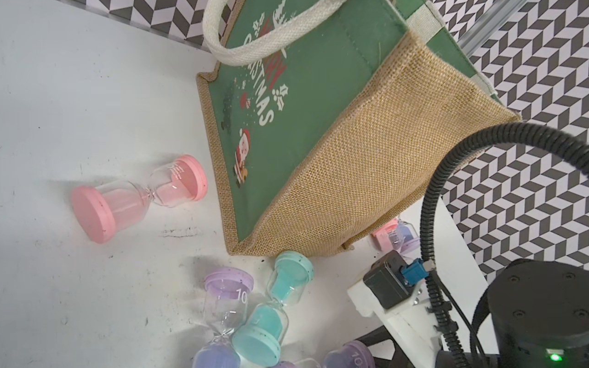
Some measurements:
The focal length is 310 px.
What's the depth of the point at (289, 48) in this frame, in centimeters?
I'd estimate 26.2cm.
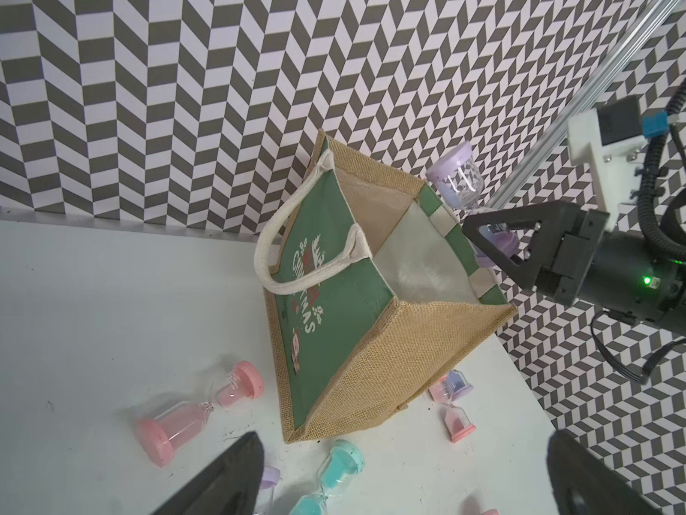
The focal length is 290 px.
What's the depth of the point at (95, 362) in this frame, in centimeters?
I'd estimate 31.4cm.
